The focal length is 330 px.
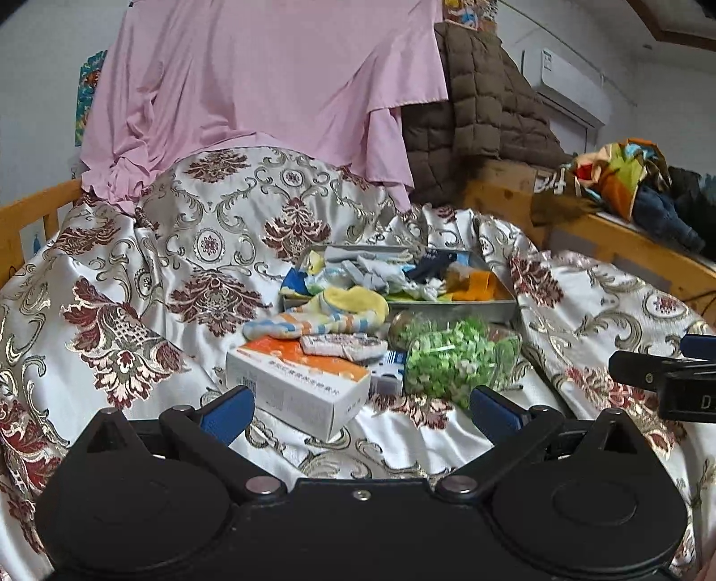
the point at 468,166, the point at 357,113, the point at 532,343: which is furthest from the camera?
the point at 357,113

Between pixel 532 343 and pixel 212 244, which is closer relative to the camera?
pixel 532 343

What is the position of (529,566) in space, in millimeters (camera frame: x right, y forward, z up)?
(26, 36, -40)

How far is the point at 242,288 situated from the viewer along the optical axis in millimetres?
500

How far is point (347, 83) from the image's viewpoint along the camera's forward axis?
3.345ft

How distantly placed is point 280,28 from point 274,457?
127.7cm

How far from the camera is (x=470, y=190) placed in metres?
0.895

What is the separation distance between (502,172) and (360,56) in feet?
2.322

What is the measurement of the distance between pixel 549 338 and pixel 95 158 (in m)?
1.308

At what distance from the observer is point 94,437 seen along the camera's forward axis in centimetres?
6.6

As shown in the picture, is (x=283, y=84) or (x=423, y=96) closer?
(x=423, y=96)

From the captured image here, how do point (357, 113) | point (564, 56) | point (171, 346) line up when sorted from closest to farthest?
point (171, 346) < point (357, 113) < point (564, 56)

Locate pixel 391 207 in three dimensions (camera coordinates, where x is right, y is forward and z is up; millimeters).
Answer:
(75, 862, 270)

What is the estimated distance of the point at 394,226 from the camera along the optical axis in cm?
78.0

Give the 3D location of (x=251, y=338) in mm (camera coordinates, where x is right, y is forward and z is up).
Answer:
(-133, 383, -35)

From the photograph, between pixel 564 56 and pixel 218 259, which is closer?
pixel 218 259

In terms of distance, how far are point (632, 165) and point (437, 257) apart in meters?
0.484

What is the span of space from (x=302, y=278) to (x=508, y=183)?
2.000 feet

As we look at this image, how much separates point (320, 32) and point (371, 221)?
2.668ft

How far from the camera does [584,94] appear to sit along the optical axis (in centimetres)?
133.4

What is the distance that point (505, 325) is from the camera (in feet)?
1.591

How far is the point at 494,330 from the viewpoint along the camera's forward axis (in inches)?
15.39

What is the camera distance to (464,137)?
31.02 inches
